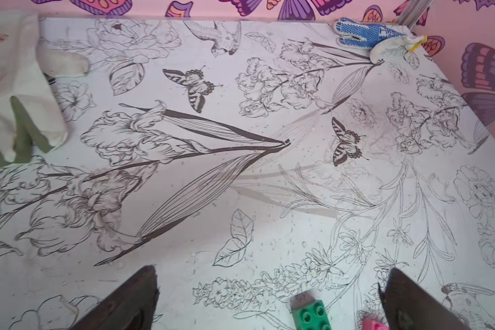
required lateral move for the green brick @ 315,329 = Right.
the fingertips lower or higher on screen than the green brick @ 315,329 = Higher.
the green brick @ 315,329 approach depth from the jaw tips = 7 cm.
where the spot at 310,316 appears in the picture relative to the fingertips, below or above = Below.
